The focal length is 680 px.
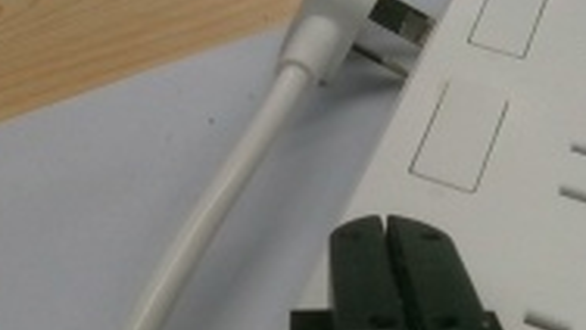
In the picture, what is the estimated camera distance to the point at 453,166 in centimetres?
13.8

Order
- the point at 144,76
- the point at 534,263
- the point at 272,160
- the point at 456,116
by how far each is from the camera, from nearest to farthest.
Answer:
the point at 534,263
the point at 456,116
the point at 272,160
the point at 144,76

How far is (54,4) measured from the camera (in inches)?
9.91

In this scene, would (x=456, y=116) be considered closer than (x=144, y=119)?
Yes

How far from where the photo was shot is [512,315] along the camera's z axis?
116 mm

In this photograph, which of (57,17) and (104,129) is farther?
(57,17)

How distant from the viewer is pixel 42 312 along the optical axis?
146 millimetres

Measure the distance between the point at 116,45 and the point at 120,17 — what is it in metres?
0.015

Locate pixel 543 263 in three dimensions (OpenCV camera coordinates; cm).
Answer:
(4.7, 1.8, 12.3)

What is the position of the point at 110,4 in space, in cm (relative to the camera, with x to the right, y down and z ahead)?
(-6.5, -5.7, 25.1)

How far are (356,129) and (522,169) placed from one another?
54 millimetres

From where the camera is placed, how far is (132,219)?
0.162m

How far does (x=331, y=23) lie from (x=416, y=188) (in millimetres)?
55

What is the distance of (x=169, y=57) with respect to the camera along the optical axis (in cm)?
23.2

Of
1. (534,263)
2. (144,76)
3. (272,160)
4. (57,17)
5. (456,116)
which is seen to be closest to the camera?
(534,263)

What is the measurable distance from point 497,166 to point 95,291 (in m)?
0.091

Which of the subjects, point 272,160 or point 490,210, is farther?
point 272,160

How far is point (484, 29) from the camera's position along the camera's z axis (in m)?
0.166

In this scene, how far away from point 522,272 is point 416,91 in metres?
0.050

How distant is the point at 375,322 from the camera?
0.079 metres

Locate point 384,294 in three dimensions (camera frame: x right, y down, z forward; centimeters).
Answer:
(1.2, 1.6, 8.4)

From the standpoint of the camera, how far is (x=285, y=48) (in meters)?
0.167

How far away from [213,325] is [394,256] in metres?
0.062
